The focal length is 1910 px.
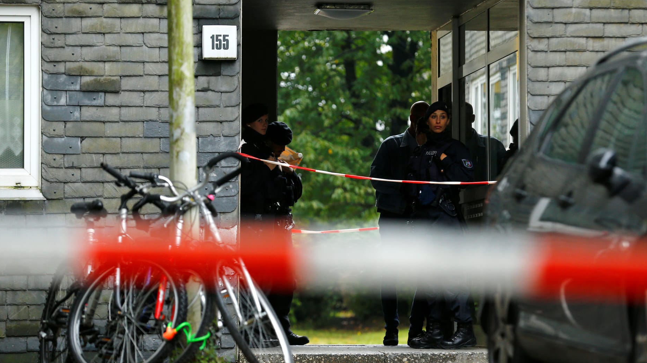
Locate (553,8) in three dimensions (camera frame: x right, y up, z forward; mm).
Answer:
(1828, 1376, 15212)

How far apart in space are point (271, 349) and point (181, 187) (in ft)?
4.64

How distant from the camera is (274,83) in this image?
68.5 feet

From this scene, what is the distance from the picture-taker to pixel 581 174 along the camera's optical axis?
24.9ft

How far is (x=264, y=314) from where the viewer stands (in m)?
9.36

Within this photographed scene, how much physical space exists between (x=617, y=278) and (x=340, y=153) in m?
39.2

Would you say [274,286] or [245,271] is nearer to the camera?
[245,271]

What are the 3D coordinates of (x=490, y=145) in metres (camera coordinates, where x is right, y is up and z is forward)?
(1.52, 0.33, 17.41)

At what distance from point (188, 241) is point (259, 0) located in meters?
8.15

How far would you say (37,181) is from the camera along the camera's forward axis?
14412mm

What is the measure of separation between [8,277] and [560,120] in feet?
22.1

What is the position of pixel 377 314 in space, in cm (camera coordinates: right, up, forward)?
(141, -349, 5004)

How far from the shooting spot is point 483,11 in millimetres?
17516

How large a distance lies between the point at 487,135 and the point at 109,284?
26.8 feet

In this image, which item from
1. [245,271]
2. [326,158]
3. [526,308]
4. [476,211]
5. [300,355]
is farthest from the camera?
[326,158]

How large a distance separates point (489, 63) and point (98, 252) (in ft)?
25.9

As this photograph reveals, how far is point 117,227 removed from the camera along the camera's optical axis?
10046 mm

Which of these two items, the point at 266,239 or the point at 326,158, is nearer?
the point at 266,239

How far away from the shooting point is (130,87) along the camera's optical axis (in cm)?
1441

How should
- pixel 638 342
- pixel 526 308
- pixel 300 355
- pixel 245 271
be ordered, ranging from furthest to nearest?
1. pixel 300 355
2. pixel 245 271
3. pixel 526 308
4. pixel 638 342

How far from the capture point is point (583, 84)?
849 centimetres

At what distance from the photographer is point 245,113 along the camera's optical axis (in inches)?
629

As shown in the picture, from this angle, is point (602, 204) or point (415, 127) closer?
point (602, 204)
